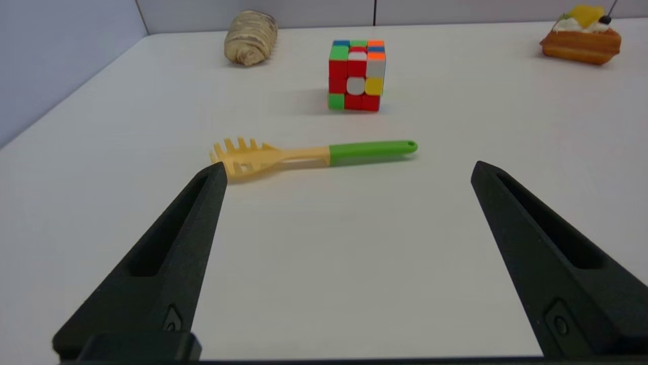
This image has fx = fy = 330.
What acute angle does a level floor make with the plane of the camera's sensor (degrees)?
49 deg.

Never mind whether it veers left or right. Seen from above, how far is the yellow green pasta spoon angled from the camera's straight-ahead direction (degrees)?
87 deg.

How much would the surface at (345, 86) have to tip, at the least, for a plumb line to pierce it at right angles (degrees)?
87 deg.

